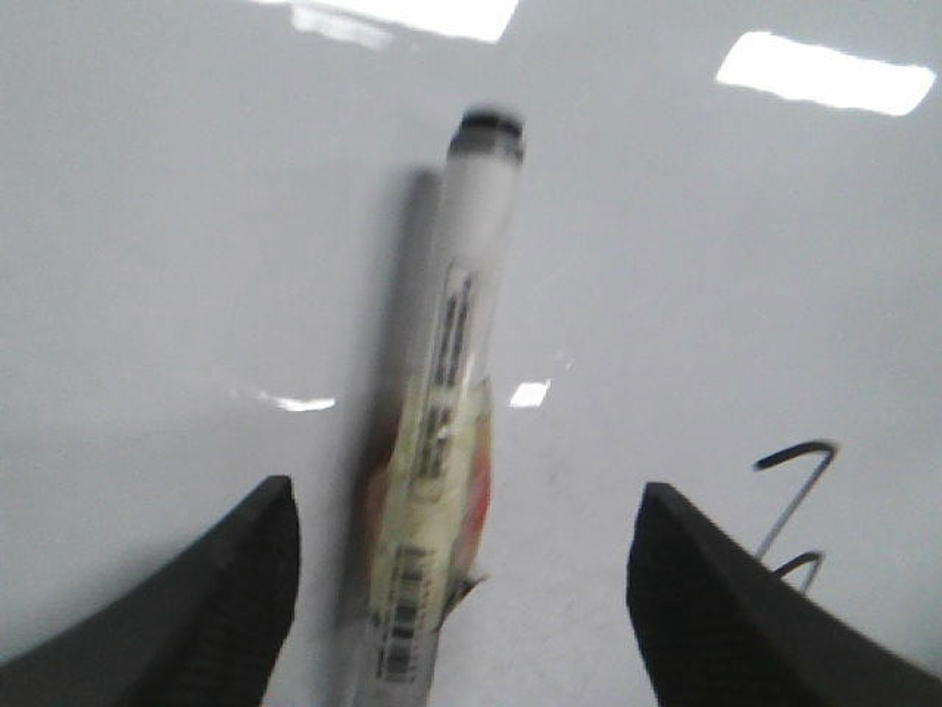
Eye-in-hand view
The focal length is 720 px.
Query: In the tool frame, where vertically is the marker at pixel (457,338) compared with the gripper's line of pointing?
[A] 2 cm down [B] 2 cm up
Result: [B]
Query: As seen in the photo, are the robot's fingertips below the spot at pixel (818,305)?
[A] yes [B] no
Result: [A]
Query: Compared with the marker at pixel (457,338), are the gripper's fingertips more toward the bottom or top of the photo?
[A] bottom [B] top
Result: [A]
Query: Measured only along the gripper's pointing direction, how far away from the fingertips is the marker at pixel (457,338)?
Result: 3 cm
